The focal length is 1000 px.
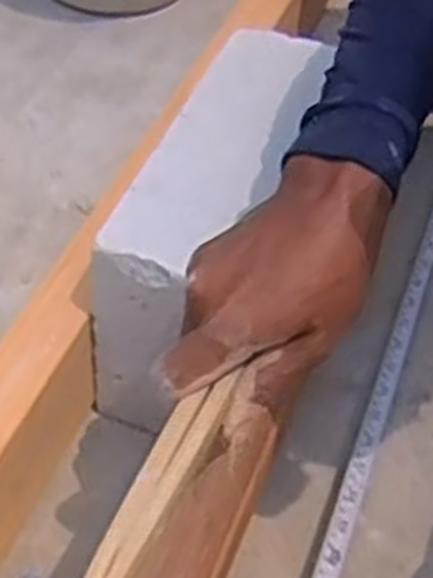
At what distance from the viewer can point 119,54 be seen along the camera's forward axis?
3.571 feet

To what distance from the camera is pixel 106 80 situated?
106.8 cm

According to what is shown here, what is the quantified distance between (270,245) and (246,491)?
19.6 centimetres

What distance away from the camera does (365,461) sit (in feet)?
2.515

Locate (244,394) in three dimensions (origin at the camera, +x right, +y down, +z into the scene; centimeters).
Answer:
(1.4, 5.3, 50.3)

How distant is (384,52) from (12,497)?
381mm

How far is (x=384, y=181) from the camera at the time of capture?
20.31 inches

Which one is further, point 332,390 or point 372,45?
point 332,390

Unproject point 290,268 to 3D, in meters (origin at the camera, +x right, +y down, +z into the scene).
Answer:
(0.036, -0.010, 0.487)

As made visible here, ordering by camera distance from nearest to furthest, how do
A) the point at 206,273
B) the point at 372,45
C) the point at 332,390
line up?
1. the point at 206,273
2. the point at 372,45
3. the point at 332,390

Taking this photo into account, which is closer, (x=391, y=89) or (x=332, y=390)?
(x=391, y=89)

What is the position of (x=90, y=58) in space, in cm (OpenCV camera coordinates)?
(-13.7, -25.1, 107.9)

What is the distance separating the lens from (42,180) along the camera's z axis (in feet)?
3.139

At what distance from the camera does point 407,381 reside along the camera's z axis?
0.829 meters

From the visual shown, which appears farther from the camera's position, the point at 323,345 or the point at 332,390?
the point at 332,390

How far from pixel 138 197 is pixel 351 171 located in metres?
0.197

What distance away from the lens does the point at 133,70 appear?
1079 millimetres

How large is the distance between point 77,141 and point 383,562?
497 millimetres

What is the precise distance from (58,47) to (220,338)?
0.686 metres

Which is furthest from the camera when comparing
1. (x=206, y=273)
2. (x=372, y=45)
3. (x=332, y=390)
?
(x=332, y=390)

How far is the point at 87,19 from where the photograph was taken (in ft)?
3.755

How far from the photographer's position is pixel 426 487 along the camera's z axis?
0.774m

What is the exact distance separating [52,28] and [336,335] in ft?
2.328
